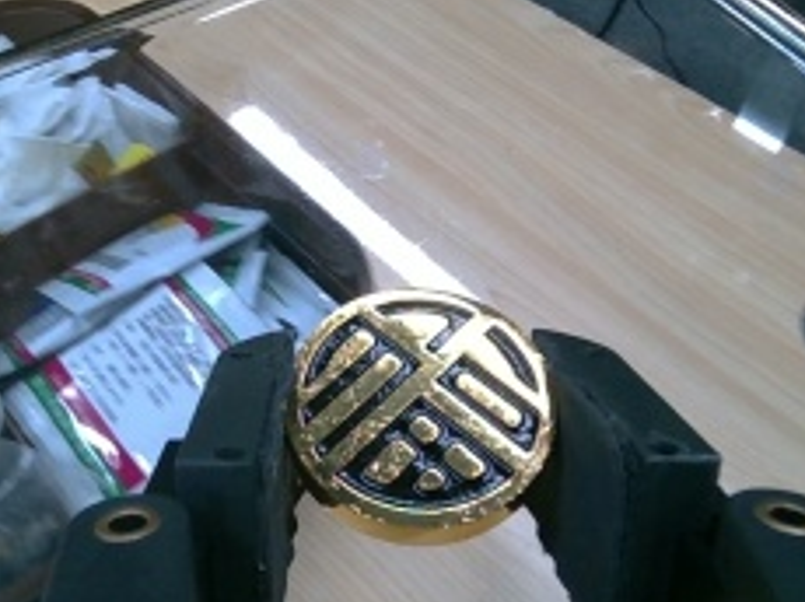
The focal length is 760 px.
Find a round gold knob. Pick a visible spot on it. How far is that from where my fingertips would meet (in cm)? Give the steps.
Where the fingertips would meet: at (405, 380), depth ≈ 11.2 cm
Round gold knob: at (421, 404), depth ≈ 8.9 cm
Ahead = object depth - fingertip depth = 8.9 - 11.2 = -2.3 cm
Right of the fingertips ≈ 0.0 cm
Down from the fingertips ≈ 0.1 cm
Distance = sqrt(ahead^2 + right^2 + down^2) = sqrt((-2.3)^2 + 0.0^2 + 0.1^2) = 2.3 cm
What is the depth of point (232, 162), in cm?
30.3
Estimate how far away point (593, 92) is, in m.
0.410
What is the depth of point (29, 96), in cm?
32.5
